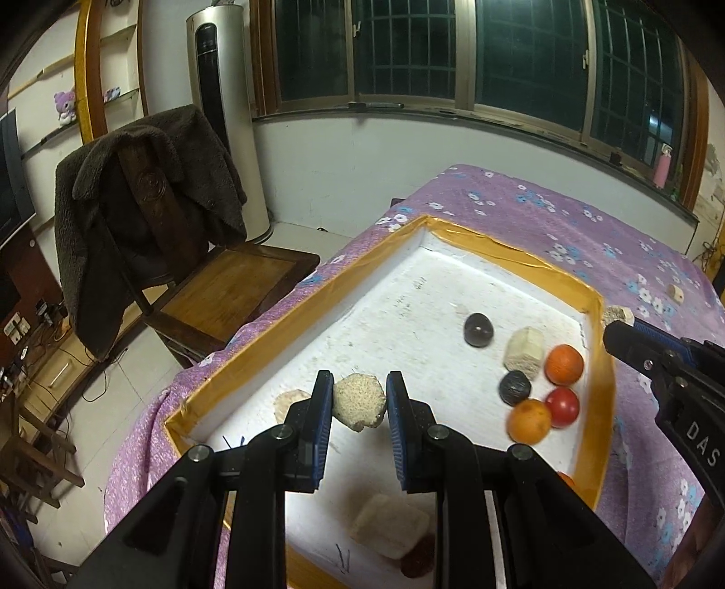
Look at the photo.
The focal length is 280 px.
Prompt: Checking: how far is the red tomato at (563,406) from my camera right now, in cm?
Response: 13.8 cm

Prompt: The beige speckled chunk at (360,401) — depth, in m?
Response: 0.100 m

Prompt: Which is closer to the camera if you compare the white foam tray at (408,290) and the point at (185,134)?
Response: the white foam tray at (408,290)

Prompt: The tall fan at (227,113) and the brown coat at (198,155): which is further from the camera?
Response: the tall fan

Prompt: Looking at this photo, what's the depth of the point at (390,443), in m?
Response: 0.152 m

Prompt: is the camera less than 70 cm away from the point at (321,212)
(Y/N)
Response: N

